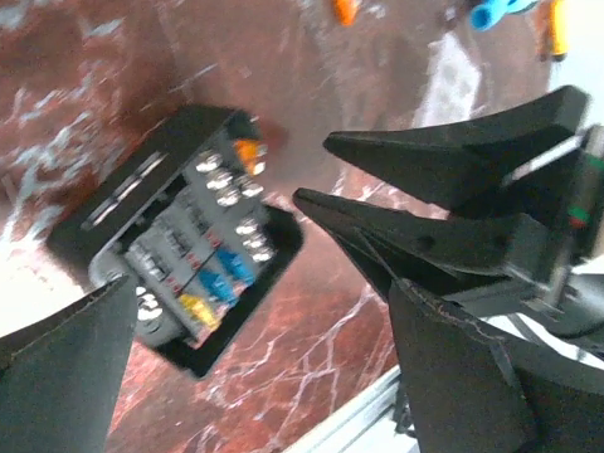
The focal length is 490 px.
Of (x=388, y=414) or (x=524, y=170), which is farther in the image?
(x=388, y=414)

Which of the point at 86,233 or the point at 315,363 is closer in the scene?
the point at 86,233

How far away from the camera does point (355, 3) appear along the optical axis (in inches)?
11.28

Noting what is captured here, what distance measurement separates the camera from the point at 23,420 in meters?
0.081

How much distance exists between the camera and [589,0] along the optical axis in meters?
0.640

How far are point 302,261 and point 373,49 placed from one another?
140 millimetres

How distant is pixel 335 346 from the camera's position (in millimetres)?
368

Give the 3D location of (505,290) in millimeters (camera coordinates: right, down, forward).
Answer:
(74, 23, 186)

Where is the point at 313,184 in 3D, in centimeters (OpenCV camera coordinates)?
(0.7, -2.5, 29.6)

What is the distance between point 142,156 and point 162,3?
0.060 meters

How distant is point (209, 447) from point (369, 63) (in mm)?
250

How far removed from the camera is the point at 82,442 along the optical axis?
0.351ft

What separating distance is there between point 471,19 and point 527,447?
0.396 metres

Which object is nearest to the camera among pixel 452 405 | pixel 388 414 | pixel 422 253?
pixel 452 405

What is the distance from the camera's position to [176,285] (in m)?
0.195

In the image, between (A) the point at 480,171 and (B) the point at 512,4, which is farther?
(B) the point at 512,4

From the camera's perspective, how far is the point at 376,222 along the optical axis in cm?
22.2

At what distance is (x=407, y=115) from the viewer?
37.1cm

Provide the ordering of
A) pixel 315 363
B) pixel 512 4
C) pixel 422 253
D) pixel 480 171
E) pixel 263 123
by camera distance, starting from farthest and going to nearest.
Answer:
1. pixel 512 4
2. pixel 315 363
3. pixel 263 123
4. pixel 480 171
5. pixel 422 253

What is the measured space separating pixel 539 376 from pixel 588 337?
16.1 centimetres

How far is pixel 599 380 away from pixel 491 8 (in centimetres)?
39.2

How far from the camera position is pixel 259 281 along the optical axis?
0.773ft

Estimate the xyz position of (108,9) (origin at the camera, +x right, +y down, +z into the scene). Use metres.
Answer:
(-0.069, -0.077, 0.169)
